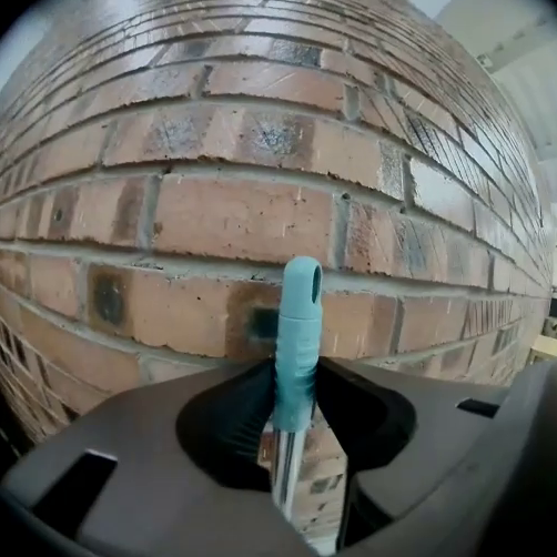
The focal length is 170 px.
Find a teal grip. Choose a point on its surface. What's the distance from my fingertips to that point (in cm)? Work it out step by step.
Where the fingertips would meet: pixel (307, 351), depth ≈ 11.0 cm
Teal grip: pixel (301, 304), depth ≈ 8.7 cm
Forward = object depth − fingertip depth = 8.7 − 11.0 = -2.3 cm
Right of the fingertips ≈ -0.5 cm
Down from the fingertips ≈ -3.8 cm
Total distance = √(forward² + right² + down²) = √((-2.3)² + (-0.5)² + (-3.8)²) = 4.5 cm
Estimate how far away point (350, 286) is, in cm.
10.8
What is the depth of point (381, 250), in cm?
11.1
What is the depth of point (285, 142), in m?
0.093
